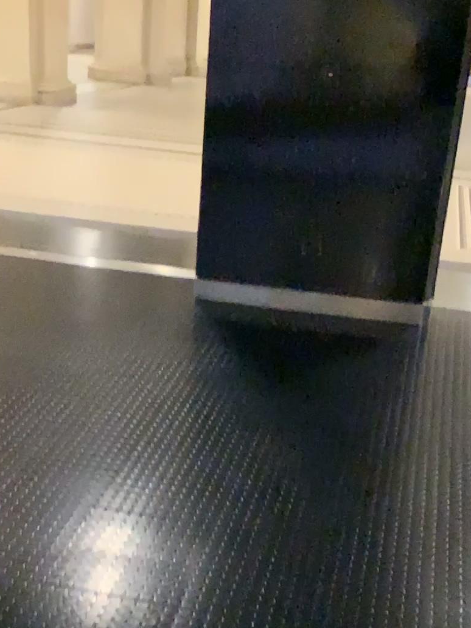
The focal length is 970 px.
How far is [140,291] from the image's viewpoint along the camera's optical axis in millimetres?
4455

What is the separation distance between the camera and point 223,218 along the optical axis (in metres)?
4.34

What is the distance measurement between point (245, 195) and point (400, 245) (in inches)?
28.1

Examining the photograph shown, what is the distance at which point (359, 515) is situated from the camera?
275 centimetres

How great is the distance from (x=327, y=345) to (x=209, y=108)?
1.12m

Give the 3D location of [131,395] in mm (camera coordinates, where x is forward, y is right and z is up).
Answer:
(3398, -365, -288)

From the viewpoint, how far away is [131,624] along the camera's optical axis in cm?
223

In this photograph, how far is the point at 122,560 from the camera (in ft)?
8.08

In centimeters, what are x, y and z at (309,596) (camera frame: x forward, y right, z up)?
(237, 18, -70)

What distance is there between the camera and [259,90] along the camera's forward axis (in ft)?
13.5

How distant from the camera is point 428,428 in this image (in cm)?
329

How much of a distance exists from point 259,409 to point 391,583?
103cm

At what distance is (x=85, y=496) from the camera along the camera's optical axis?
8.99 feet

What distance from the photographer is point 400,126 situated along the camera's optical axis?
13.5 feet

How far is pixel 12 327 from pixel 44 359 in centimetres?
37

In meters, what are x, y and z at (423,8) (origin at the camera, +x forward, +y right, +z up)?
(3.96, 0.74, 1.20)
